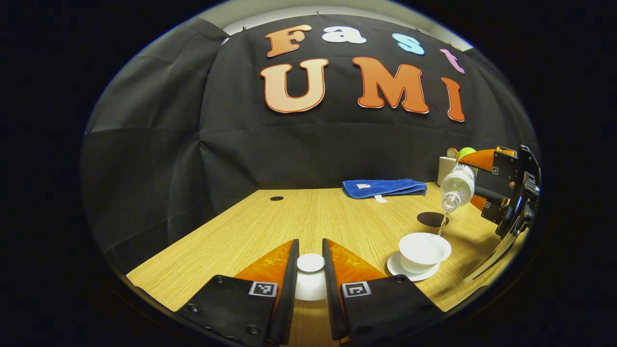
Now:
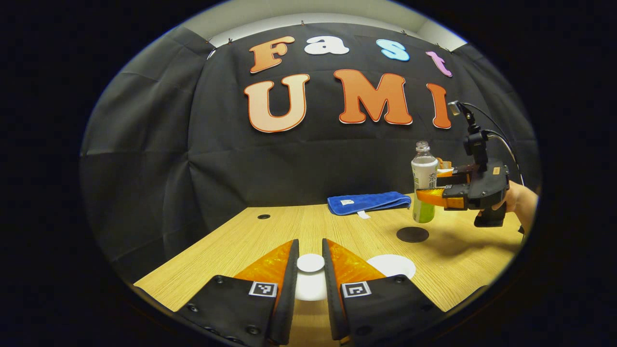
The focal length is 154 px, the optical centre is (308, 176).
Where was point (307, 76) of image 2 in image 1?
[326, 60]
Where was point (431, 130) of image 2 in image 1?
[446, 121]
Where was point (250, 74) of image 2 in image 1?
[267, 57]
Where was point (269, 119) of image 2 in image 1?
[286, 100]
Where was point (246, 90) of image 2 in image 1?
[262, 72]
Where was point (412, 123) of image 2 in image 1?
[429, 112]
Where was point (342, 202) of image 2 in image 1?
[358, 186]
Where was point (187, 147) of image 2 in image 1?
[198, 127]
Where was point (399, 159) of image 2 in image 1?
[415, 146]
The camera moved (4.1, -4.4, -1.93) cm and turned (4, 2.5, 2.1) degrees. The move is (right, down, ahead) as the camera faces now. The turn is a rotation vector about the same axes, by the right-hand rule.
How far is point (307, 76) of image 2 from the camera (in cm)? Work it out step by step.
Match in image 1: (326, 60)
Lens distortion: too large to triangulate
Depth ≈ 57.9 cm
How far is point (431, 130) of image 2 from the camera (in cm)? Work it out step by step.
Match in image 1: (446, 121)
Lens distortion: too large to triangulate
Depth ≈ 54.3 cm
